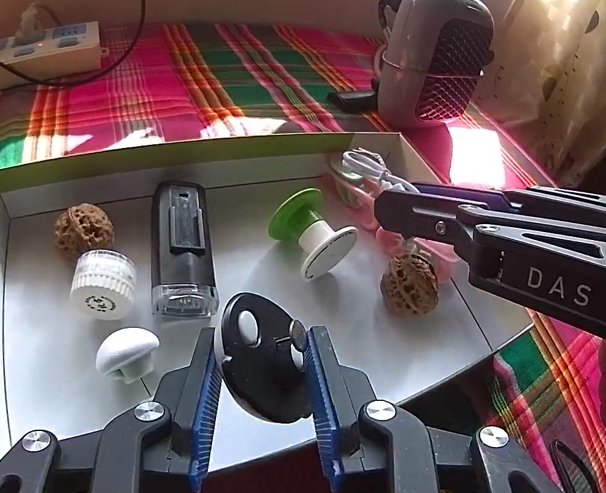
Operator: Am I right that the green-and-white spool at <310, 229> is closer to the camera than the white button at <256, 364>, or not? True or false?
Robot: False.
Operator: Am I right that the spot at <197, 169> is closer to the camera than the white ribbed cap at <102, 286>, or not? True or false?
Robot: False.
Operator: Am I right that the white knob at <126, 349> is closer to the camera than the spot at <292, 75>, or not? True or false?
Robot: True.
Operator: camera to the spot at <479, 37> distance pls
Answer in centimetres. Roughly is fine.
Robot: About 27 centimetres.
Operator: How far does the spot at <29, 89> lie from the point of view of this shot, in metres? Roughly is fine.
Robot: About 0.23 metres.
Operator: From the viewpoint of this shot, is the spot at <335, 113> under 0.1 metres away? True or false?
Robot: False.
